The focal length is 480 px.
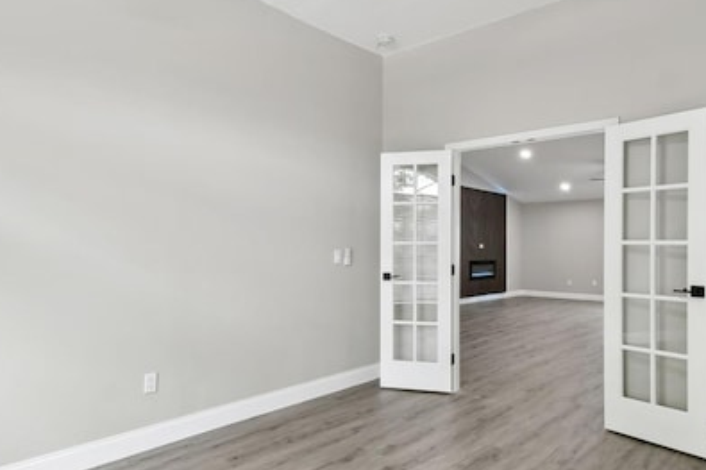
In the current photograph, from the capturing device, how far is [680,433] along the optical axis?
2837mm

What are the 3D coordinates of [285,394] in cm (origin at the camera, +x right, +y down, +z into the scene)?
(-54, 128, 381)

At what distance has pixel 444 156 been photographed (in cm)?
424

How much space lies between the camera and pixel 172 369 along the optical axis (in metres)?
3.21

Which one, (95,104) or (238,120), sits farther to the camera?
(238,120)

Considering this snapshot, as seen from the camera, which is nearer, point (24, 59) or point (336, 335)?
point (24, 59)

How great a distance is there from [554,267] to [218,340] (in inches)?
407

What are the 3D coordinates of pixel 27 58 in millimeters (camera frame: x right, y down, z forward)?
(-1752, -949, 2709)

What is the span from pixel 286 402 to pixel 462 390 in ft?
5.14

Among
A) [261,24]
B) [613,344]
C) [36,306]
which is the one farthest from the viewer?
[261,24]

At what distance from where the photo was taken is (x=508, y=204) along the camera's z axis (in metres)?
12.2

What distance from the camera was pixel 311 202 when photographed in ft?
13.5

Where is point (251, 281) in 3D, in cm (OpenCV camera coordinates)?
(-77, 36, 367)

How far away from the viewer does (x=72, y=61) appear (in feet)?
9.40

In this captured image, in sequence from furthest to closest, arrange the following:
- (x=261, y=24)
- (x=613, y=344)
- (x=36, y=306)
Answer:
(x=261, y=24) → (x=613, y=344) → (x=36, y=306)

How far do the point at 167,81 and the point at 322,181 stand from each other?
147 centimetres

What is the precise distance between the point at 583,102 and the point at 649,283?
4.60 feet

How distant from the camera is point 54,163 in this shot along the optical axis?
277 cm

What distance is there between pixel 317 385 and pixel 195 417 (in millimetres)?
1088

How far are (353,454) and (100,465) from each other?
1.49m

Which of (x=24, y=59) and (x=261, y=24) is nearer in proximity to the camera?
(x=24, y=59)

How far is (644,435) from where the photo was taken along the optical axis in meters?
3.01

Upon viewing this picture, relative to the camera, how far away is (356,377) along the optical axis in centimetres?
439
